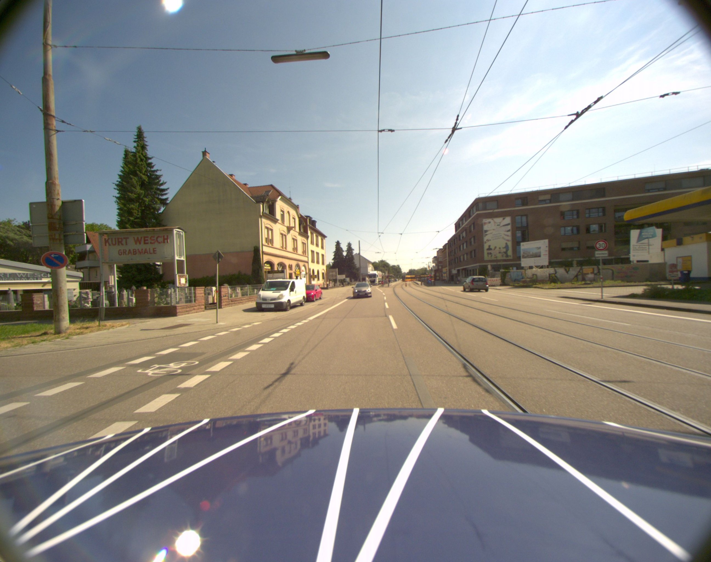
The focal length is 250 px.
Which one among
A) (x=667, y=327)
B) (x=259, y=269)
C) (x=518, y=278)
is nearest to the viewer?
(x=667, y=327)

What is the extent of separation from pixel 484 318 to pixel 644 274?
25798mm

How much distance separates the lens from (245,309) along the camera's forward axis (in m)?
15.9

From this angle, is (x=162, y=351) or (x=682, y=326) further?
(x=682, y=326)

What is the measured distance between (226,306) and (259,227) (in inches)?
538

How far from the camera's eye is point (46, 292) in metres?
18.9

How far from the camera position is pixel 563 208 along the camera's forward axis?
46.4m

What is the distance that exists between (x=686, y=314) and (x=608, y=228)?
4902cm

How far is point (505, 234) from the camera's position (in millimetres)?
49337

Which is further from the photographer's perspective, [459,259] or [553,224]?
[459,259]

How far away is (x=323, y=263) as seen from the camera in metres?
52.0

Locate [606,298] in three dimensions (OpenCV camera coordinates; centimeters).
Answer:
(1493, 87, 1491)

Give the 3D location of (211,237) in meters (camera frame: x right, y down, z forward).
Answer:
(-15.98, -5.10, 27.50)

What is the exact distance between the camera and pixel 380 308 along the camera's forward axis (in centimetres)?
1398

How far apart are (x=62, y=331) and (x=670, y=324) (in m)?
20.3

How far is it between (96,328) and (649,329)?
18.4 m

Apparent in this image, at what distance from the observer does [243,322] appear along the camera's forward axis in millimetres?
11335

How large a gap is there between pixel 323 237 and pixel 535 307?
149 ft

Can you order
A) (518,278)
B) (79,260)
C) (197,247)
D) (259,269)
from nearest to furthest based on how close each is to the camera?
(259,269) < (197,247) < (518,278) < (79,260)

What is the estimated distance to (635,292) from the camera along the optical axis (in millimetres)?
17070

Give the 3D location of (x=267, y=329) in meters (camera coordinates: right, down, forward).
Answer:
(-3.39, 1.72, 9.40)

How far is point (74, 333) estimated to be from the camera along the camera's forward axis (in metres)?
8.72

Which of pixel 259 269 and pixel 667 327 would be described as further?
pixel 259 269
